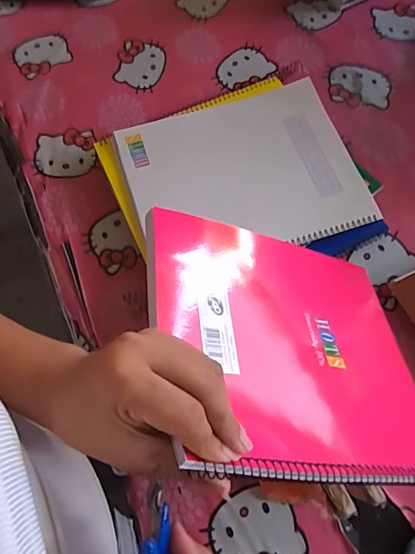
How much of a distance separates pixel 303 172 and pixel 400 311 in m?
0.181

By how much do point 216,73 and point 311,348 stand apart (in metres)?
0.409

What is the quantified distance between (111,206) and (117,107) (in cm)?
15.1

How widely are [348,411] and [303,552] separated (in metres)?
0.159

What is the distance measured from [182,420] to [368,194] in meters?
0.356

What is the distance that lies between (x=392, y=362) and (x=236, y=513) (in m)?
0.197

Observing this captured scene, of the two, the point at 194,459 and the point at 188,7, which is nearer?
the point at 194,459

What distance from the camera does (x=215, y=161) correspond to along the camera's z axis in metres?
0.475

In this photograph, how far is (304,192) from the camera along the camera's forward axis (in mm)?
465

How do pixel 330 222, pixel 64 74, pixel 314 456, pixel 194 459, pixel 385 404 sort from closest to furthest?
pixel 194 459 → pixel 314 456 → pixel 385 404 → pixel 330 222 → pixel 64 74

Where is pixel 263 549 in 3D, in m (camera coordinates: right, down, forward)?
(0.048, 0.237, 0.394)

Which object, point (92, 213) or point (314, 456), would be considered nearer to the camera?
point (314, 456)

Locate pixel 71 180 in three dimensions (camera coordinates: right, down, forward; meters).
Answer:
(-0.169, -0.120, 0.505)

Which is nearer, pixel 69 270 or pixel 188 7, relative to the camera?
pixel 69 270

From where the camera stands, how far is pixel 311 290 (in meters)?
0.381

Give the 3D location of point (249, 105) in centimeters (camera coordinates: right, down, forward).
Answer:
(5.1, -21.1, 50.3)

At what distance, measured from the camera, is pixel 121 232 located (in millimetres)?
488

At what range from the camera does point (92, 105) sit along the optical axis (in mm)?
543

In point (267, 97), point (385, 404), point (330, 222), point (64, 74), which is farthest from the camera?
point (64, 74)

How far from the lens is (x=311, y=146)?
19.03 inches

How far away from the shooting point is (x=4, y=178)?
1.459 meters

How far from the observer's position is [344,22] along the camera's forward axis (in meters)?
0.597

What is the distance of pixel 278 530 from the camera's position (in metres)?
0.400
